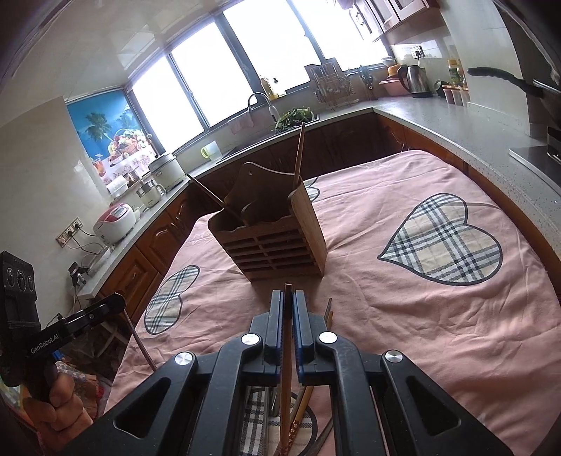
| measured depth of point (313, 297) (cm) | 30 |
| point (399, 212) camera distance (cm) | 36 |
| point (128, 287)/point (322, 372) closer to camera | point (322, 372) |
